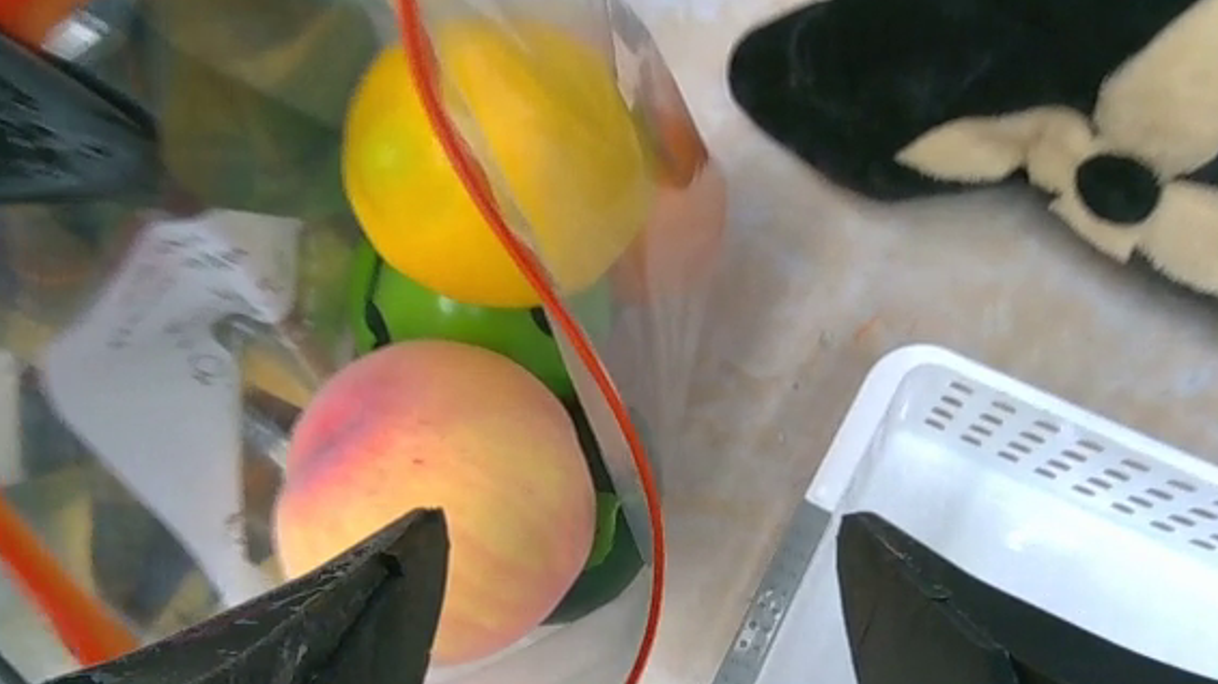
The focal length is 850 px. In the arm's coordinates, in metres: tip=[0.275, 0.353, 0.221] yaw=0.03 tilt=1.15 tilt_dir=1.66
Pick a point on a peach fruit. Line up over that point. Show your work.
Peach fruit: at (446, 426)
Where the gripper would land: (717, 599)
Error right in the image ~ -0.047 m
Error up in the image ~ 0.026 m
Image right, in the arm's axes = (cos(yaw), sin(yaw)) = (cos(0.03), sin(0.03)) = (1.000, 0.030)
Image up, in the arm's axes = (-sin(yaw), cos(yaw)) = (-0.030, 1.000)
Move = error right * image right + error up * image up = -0.047 * (1.000, 0.030) + 0.026 * (-0.030, 1.000) = (-0.048, 0.025) m
Goal = tip + move = (0.275, 0.353) + (-0.048, 0.025) = (0.227, 0.378) m
Length of the move = sqrt((-0.048)**2 + 0.025**2) = 0.054 m
Lined up before moving (within 0.02 m)? 0.054 >= 0.02, so no
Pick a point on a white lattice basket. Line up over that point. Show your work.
White lattice basket: at (1184, 562)
Where the gripper would land: (717, 599)
Error right in the image ~ 0.181 m
Error up in the image ~ 0.013 m
Image right, in the arm's axes = (cos(yaw), sin(yaw)) = (cos(0.03), sin(0.03)) = (1.000, 0.030)
Image up, in the arm's axes = (-sin(yaw), cos(yaw)) = (-0.030, 1.000)
Move = error right * image right + error up * image up = 0.181 * (1.000, 0.030) + 0.013 * (-0.030, 1.000) = (0.181, 0.018) m
Goal = tip + move = (0.275, 0.353) + (0.181, 0.018) = (0.456, 0.371) m
Length of the move = sqrt(0.181**2 + 0.018**2) = 0.182 m
Lined up before moving (within 0.02 m)? 0.182 >= 0.02, so no
